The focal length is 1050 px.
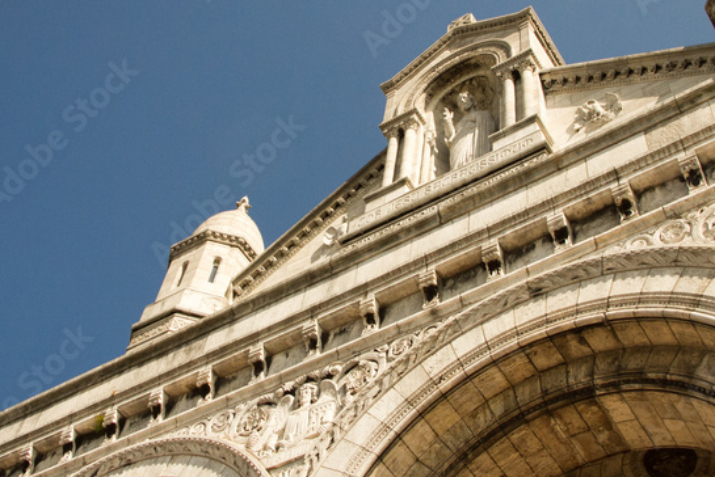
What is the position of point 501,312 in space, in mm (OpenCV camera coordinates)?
(1559, 798, 11377)

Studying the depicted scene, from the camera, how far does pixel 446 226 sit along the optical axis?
518 inches

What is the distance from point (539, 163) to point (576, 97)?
5.70 meters

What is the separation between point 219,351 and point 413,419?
3485 mm

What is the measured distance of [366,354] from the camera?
12.2 m

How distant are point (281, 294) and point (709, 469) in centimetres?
593

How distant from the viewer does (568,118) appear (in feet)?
58.1

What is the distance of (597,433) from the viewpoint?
11.1 m

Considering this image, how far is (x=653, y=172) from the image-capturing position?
11310mm

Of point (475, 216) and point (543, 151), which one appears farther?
point (543, 151)

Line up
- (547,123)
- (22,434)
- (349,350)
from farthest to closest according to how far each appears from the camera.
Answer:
(547,123), (22,434), (349,350)

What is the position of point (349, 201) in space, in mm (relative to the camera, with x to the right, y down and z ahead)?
(-152, -727, 20269)

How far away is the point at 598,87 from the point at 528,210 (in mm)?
6752

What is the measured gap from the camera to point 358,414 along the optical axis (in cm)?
1152

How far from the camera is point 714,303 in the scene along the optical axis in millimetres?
9716

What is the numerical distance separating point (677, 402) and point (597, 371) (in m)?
0.85

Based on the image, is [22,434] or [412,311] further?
[22,434]

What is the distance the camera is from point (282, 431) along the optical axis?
1203 cm

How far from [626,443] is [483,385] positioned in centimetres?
161

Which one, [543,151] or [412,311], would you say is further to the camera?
[543,151]

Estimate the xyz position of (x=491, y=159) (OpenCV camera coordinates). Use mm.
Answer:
(2095, -1244, 16367)

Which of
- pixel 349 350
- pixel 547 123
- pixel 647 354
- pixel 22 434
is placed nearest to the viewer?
pixel 647 354

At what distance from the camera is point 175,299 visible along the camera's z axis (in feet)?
68.4
